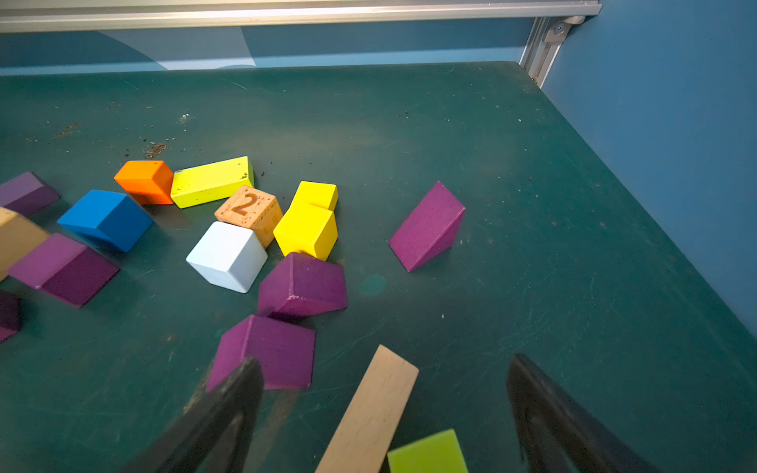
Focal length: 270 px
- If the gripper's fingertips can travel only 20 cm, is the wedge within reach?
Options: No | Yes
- Yes
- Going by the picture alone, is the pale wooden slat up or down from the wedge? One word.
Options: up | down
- down
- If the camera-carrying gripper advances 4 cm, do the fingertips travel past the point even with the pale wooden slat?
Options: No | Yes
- Yes
